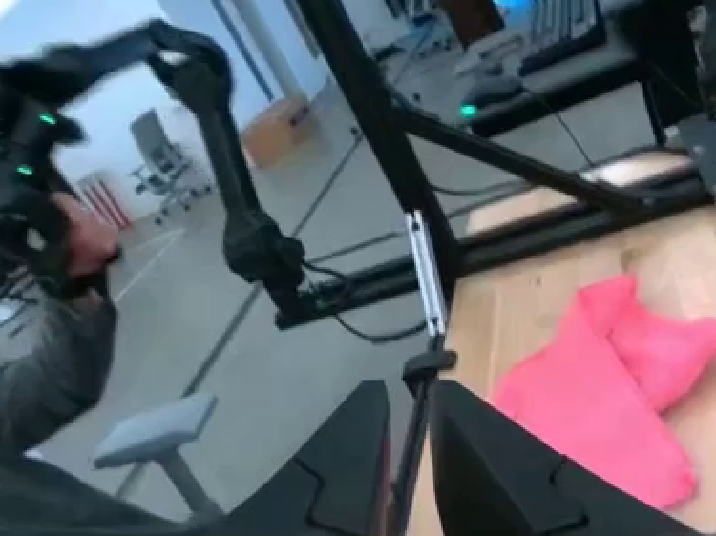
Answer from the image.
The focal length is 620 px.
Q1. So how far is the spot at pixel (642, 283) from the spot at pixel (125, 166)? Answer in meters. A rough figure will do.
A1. about 4.96 metres

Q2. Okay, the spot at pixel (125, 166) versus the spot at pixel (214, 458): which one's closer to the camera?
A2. the spot at pixel (214, 458)

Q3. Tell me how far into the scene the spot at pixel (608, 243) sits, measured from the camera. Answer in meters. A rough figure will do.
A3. about 0.70 metres

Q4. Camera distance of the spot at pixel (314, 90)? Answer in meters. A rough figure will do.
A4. about 5.89 metres

